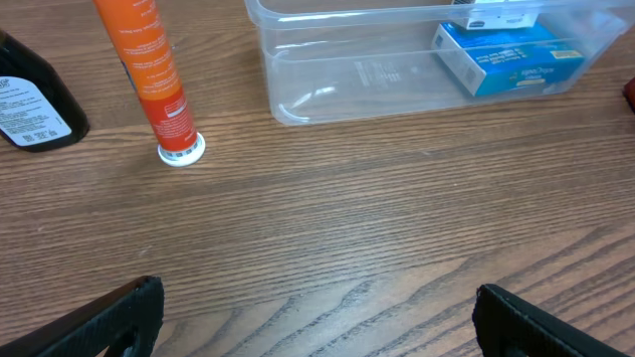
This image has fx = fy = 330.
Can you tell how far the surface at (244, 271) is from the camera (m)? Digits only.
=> 0.200
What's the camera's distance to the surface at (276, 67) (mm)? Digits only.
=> 216
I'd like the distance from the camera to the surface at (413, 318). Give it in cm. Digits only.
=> 18.9
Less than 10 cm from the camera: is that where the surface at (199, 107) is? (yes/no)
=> no
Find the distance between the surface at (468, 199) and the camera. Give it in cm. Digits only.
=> 23.9
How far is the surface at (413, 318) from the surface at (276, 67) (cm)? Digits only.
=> 17.7
